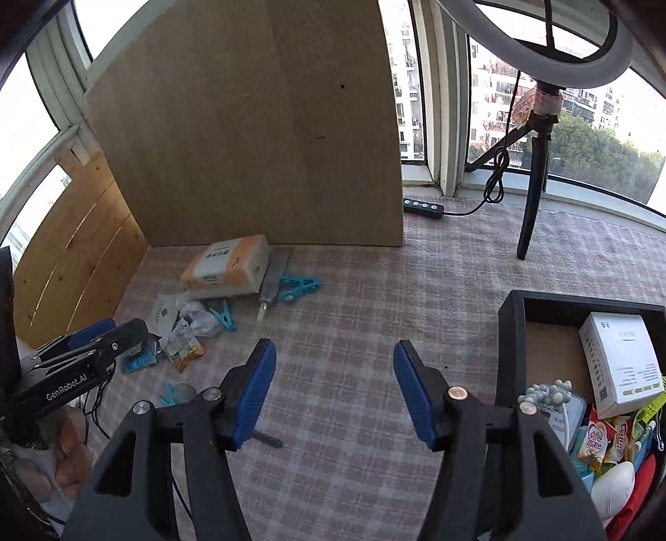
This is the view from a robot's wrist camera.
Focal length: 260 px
How far does the point at [330, 122] lie from the point of view of this shot (inches)? No need to be exact. Just the number.

9

So how far away from us is the point at [195, 455] in this picture (inches)? No need to be exact. Just the number.

2

Can you tell if the point at [351, 440] is closer to the camera than the point at [419, 244]? (yes/no)

yes

What's the depth of the point at [515, 200] in this frame (inches)? No need to be exact. Just the number.

13

Need depth of the point at [284, 487] from the camera. Give it in inches. No need to be exact. Just the number.

8

How far off is the point at [164, 356] from whoever took this picture (inches)? No need to be exact. Just the number.

12

